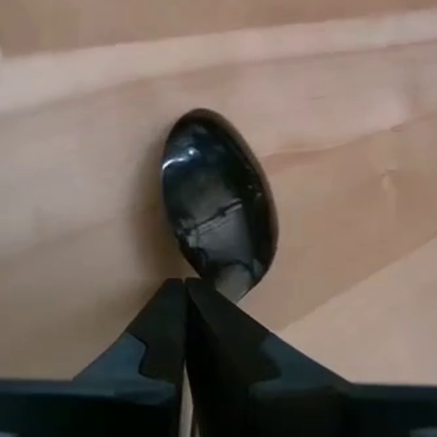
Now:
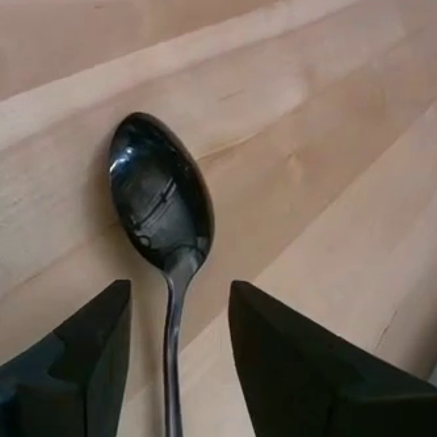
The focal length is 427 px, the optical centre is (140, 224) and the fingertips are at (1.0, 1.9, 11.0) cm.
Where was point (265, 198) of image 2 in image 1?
[349, 214]
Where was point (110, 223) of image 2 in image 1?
[157, 205]
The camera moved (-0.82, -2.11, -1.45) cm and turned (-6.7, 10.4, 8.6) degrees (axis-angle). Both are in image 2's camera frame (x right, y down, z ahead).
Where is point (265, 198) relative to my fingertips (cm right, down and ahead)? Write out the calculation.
Same point in image 1: (349, 214)
Lens distortion: small
Without the rotation = (349, 214) rotated by (6.7, -10.4, -8.6) degrees = (255, 142)
Shift in y = 142 - 198 = -56 px
Pixels from centre = 142 - 224 = -82 px
Depth = (focal length × move down - pixels from centre × move ahead) / shift = (427 × (-2.11) - (-82) × (-1.45)) / (-56) = (-900.97 - 118.9) / (-56) = -1019.87 / (-56) = 18.2 cm
Right of the camera = (x - centre x) × depth / focal length = (265 - 140) × 18.2 / 427 = 5.3 cm
Down from the camera = (y - centre y) × depth / focal length = (198 - 224) × 18.2 / 427 = -1.1 cm
From the fingertips = (right, down, depth) - fingertips = (5.3, -1.1, 18.2) - (1.0, 1.9, 11.0) = (4.3, -3.0, 7.2) cm
Between the fingers? no
